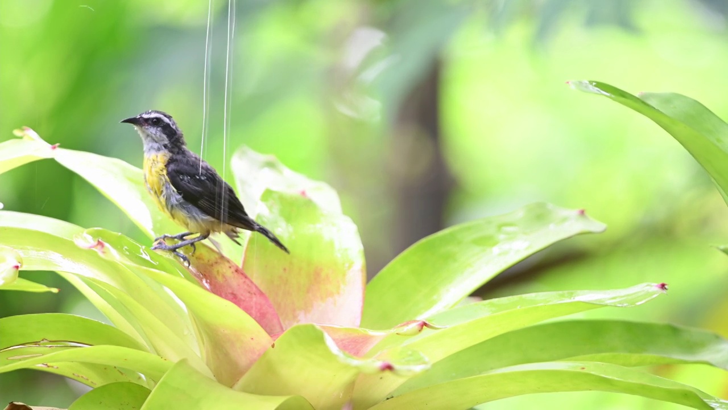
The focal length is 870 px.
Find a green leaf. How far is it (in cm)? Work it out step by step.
Location: (493, 326)
Opposite edges: (358, 380), (662, 284)
Size in the image = √((662 - 358)² + (380 - 284)²) = 319 px
Physical size ≈ 14.9 cm
Distance from the camera = focal length · physical size / size in the image = 870 · 14.9 / 319 = 40.6 cm
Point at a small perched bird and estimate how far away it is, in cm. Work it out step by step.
Location: (187, 187)
Opposite edges: (134, 117), (285, 251)
Size in the image = √((285 - 134)² + (251 - 117)²) = 202 px
Physical size ≈ 10.2 cm
Distance from the camera = focal length · physical size / size in the image = 870 · 10.2 / 202 = 43.9 cm
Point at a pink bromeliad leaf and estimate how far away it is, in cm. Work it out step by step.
Location: (308, 241)
Opposite edges: (247, 148), (341, 324)
Size in the image = √((341 - 247)² + (324 - 148)²) = 200 px
Physical size ≈ 11.3 cm
Distance from the camera = focal length · physical size / size in the image = 870 · 11.3 / 200 = 49.2 cm
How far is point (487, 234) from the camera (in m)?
0.515
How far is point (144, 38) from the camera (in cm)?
70.9
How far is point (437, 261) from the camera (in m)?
0.505
